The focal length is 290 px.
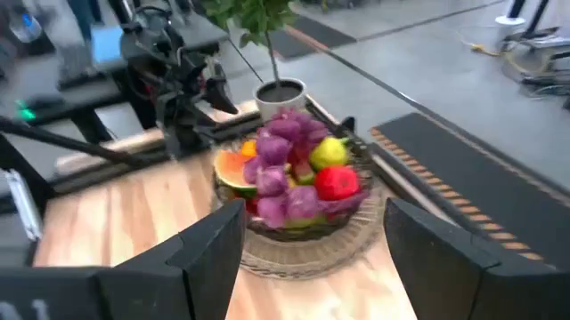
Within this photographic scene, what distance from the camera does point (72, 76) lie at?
3.463ft

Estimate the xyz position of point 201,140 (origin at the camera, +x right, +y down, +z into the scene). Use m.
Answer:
(-0.229, -0.058, 0.782)

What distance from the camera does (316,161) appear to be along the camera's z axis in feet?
1.854

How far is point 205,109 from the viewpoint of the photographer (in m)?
0.732

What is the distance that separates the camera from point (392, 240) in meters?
0.098

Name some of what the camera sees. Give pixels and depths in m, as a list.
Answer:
- basket [356,226]: 0.581 m

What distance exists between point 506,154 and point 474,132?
0.261 meters

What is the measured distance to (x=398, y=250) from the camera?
0.093 metres

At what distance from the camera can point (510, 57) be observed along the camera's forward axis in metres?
2.805

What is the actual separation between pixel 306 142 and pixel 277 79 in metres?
0.244

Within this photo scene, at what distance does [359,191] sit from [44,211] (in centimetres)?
73.2

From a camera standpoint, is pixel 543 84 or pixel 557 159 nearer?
pixel 557 159

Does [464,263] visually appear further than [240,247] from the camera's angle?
No

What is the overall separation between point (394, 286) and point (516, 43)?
11.486 ft

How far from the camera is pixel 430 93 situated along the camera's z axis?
2.435 meters

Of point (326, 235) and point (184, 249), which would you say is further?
point (326, 235)

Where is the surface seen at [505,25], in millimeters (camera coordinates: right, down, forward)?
(2485, -1545, 3238)

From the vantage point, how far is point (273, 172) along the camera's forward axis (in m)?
0.443
